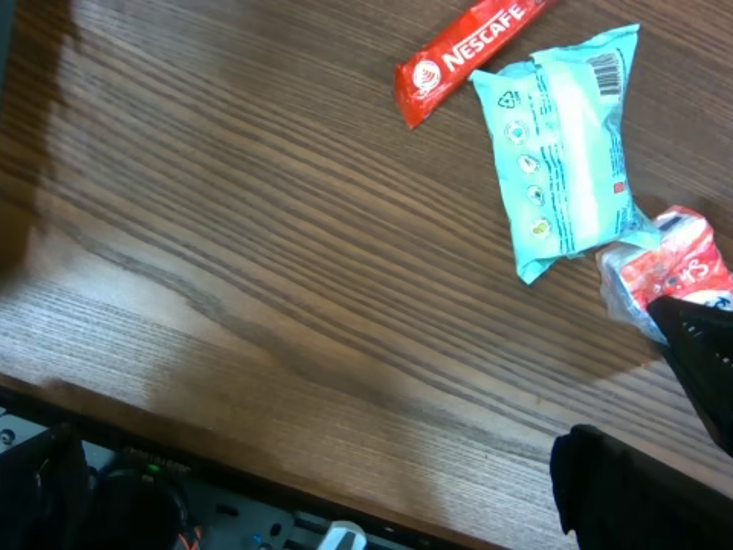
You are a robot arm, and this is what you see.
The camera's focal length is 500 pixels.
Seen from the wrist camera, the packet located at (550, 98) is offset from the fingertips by 112 mm right.
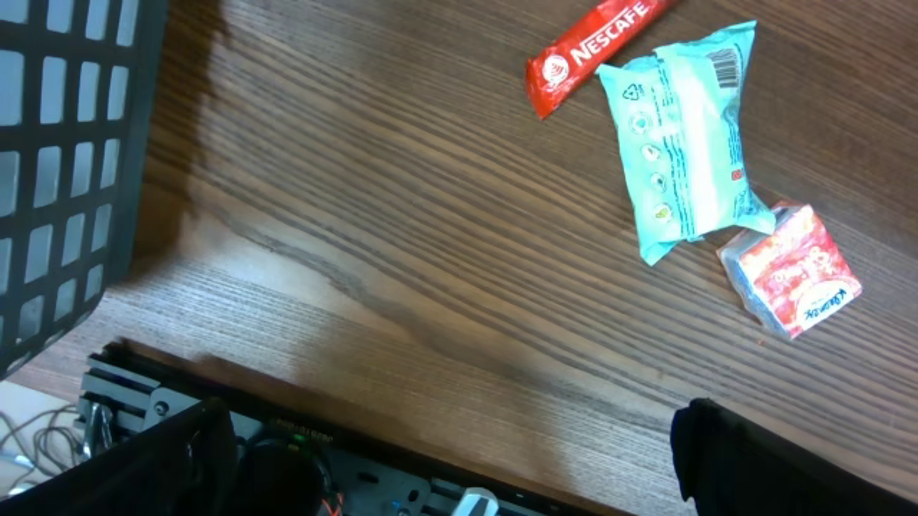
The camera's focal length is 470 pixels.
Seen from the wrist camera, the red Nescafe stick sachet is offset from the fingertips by 62 mm right.
